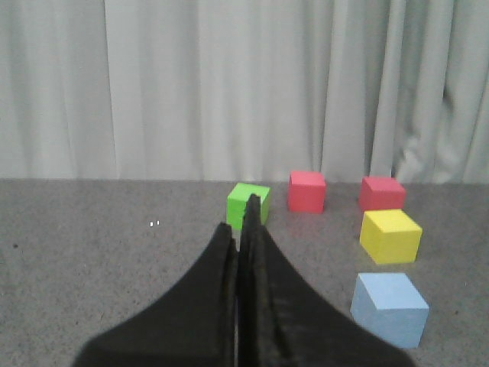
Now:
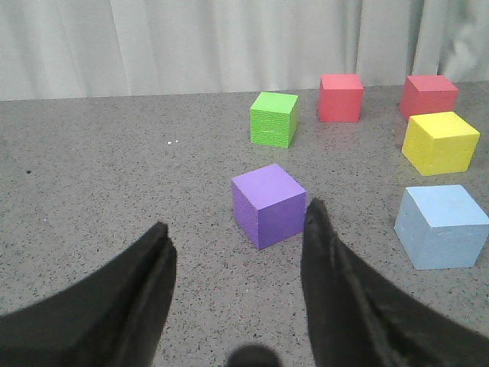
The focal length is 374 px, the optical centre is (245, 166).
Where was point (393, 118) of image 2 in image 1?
[352, 211]
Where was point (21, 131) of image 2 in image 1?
[12, 206]
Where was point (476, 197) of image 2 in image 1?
[422, 286]
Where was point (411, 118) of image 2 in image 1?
[365, 213]
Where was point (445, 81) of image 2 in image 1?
[395, 183]
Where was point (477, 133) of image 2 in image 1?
[420, 229]
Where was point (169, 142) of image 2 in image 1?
[151, 224]
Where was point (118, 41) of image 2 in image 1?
[113, 132]
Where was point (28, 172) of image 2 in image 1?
[15, 246]
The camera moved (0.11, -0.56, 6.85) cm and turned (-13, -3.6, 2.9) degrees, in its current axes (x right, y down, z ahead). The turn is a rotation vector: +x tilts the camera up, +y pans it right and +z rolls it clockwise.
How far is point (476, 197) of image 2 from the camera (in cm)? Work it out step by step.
Same point in image 1: (422, 286)
Lens distortion: small
Corrected for the turn = (422, 286) rotated by (13, 3.6, -2.9) degrees = (447, 190)
Shift in x = 447 - 476 = -29 px
Pixels from centre = 447 - 245 = 202 px
Depth = (focal length * move right - pixels from centre * move ahead) / shift = (374 * 0.11 - 202 * 6.85) / (-29) = (41.14 - 1383.7) / (-29) = -1342.56 / (-29) = 46.3 cm
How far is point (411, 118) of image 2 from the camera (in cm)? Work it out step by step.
Same point in image 1: (365, 213)
Lens distortion: small
Corrected for the turn = (365, 213) rotated by (13, 3.6, -2.9) degrees = (392, 121)
Shift in x = 392 - 411 = -19 px
Pixels from centre = 392 - 245 = 147 px
Depth = (focal length * move right - pixels from centre * move ahead) / shift = (374 * 0.11 - 147 * 6.85) / (-19) = (41.14 - 1006.95) / (-19) = -965.81 / (-19) = 50.8 cm
